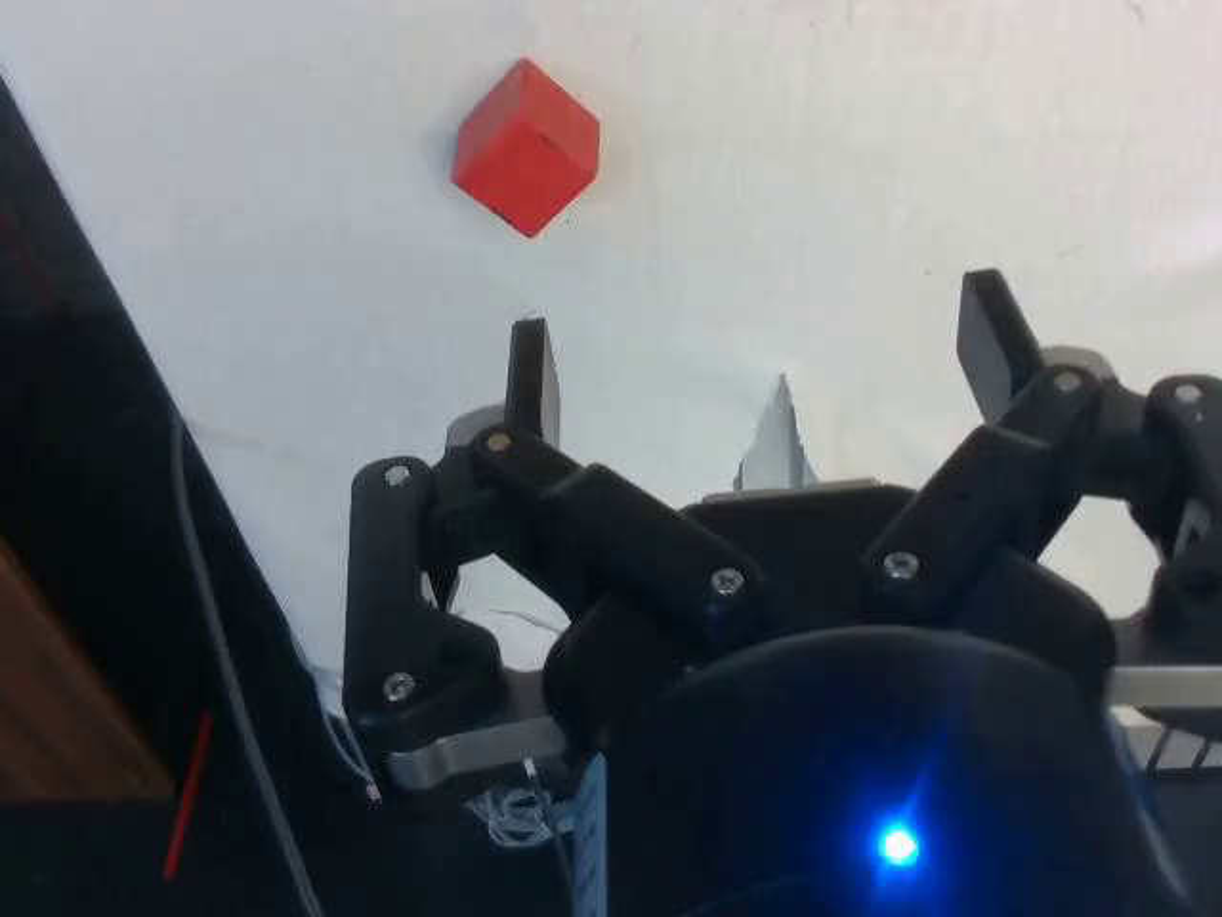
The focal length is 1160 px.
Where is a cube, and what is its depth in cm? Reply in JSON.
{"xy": [527, 142], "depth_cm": 52.6}
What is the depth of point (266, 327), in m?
0.674
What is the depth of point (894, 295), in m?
0.653
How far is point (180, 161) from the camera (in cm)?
59.3
